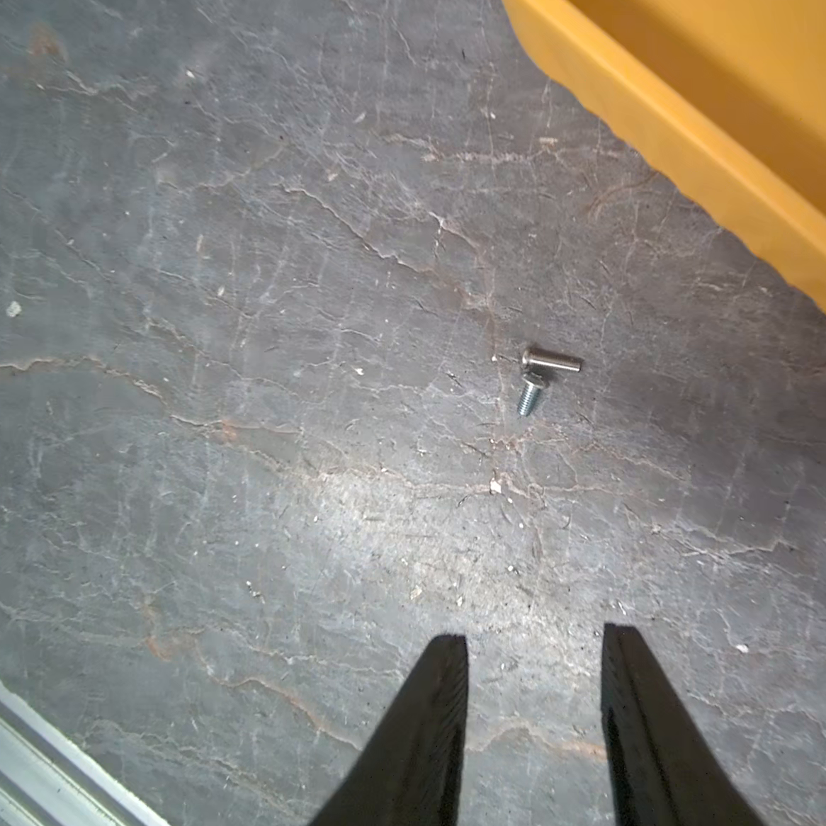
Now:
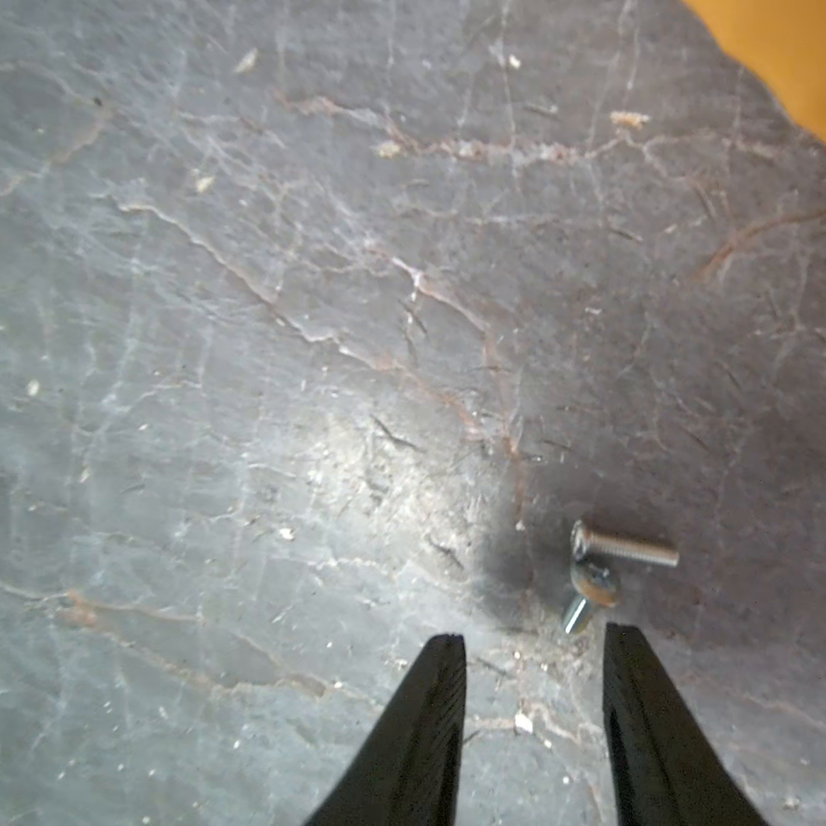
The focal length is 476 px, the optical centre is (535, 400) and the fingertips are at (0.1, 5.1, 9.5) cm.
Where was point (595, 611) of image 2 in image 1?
[536, 403]
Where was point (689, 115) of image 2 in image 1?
[577, 138]
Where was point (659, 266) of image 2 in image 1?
[565, 211]
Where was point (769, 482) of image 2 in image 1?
[628, 324]
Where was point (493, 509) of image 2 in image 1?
[479, 349]
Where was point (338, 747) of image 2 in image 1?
[381, 514]
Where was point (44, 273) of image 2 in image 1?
[238, 226]
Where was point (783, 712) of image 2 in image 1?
[646, 466]
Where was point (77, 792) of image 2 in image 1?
[204, 565]
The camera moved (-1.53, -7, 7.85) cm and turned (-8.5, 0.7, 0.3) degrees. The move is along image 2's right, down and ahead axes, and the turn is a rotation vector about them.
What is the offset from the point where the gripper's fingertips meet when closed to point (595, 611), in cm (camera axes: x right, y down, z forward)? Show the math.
Same point in image 1: (536, 403)
Lens distortion: small
Without the rotation = (536, 403) rotated by (8.5, -0.7, -0.3) degrees = (530, 332)
Disparity in y = 332 − 611 = -279 px
Pixels from centre = 332 − 400 = -68 px
Depth = (focal length × move down − pixels from centre × move ahead) / disparity = (476 × (-7) − (-68) × 7.85) / (-279) = (-3332 − (-533.8)) / (-279) = -2798.2 / (-279) = 10.0 cm
Right of the camera ≈ 1.3 cm
Down from the camera ≈ 4.2 cm
From the fingertips = (right, down, depth) − fingertips = (1.3, 4.2, 10.0) − (0.1, 5.1, 9.5) = (1.2, -0.9, 0.5) cm
Would the fingertips close on that exact spot? maybe
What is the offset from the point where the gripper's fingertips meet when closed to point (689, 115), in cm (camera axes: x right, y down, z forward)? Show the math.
Same point in image 1: (577, 138)
Lens distortion: small
Without the rotation = (577, 138) rotated by (8.5, -0.7, -0.3) degrees = (573, 37)
Disparity in x = 573 − 689 = -116 px
Pixels from centre = 573 − 535 = 38 px
Depth = (focal length × move right − pixels from centre × move ahead) / disparity = (476 × (-1.53) − 38 × 7.85) / (-116) = (-728.28 − 298.3) / (-116) = -1026.58 / (-116) = 8.8 cm
Right of the camera ≈ 2.9 cm
Down from the camera ≈ -4.9 cm
From the fingertips = (right, down, depth) − fingertips = (2.9, -4.9, 8.8) − (0.1, 5.1, 9.5) = (2.8, -10.0, -0.7) cm
Would the fingertips close on that exact spot? no
